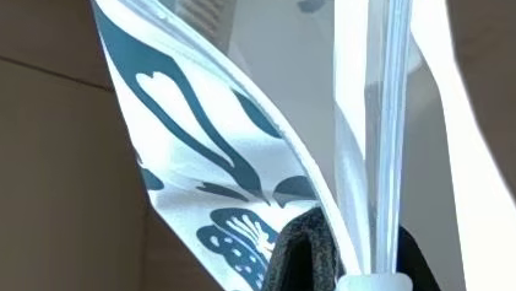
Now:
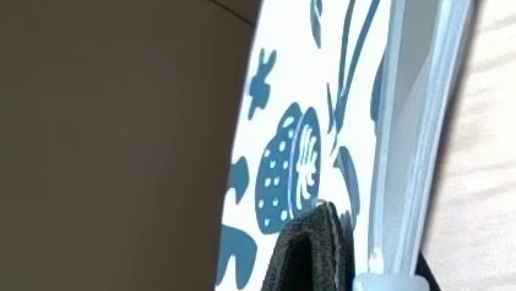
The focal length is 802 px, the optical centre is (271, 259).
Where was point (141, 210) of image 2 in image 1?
out of view
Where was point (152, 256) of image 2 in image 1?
out of view
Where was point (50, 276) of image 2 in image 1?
out of view
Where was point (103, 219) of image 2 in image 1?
out of view
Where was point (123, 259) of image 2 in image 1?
out of view
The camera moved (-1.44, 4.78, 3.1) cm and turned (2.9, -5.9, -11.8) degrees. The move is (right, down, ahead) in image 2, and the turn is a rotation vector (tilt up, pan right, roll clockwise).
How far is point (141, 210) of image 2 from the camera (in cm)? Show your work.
Same point in image 1: out of view, so can't triangulate
Depth by eye ≈ 44.5 cm
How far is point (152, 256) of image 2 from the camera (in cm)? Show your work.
Same point in image 1: out of view, so can't triangulate
Depth by eye ≈ 45.0 cm
